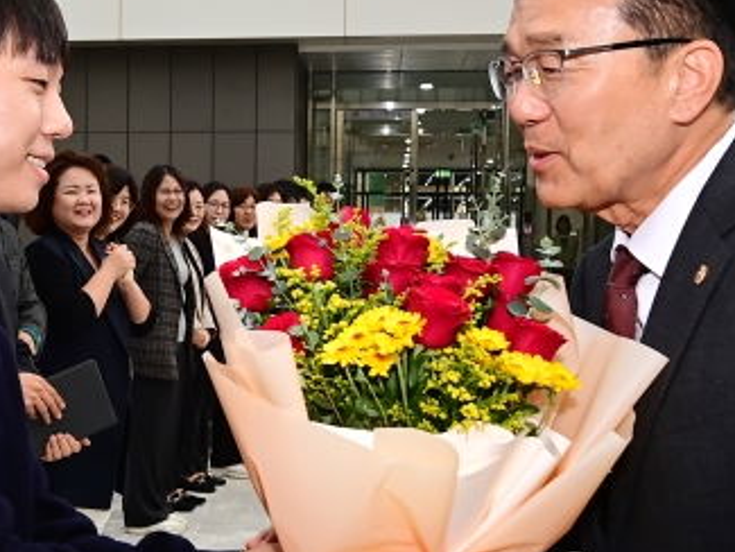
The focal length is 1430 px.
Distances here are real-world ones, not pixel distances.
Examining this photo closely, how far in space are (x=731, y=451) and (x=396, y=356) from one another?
406mm

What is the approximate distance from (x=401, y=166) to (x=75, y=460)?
49.7 feet

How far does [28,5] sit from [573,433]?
0.89 metres

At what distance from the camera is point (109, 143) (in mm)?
16741

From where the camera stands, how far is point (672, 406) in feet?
5.86

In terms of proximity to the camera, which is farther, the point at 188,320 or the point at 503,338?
the point at 188,320

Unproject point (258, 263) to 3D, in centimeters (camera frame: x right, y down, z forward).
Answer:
(-16, -2, 213)

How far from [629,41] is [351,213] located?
50 centimetres

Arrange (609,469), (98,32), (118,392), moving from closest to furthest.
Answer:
(609,469), (118,392), (98,32)

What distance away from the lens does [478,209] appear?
7.68 feet

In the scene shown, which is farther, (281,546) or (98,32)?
(98,32)

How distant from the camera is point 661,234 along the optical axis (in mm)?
1957

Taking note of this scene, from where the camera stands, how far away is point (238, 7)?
16.0 metres

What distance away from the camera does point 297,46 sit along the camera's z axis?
16.5 m

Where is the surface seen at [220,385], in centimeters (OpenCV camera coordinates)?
(-19, 14, 187)

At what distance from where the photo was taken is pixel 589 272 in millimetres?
2396

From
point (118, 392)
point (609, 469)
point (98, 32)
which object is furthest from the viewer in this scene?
point (98, 32)

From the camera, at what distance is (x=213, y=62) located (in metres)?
16.6

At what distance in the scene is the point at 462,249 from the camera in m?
2.29

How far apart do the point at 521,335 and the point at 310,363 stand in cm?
27

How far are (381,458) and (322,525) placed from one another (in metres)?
0.13

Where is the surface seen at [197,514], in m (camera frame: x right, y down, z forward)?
(-1.03, 1.46, 8.65)

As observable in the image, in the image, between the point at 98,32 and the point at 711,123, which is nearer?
the point at 711,123
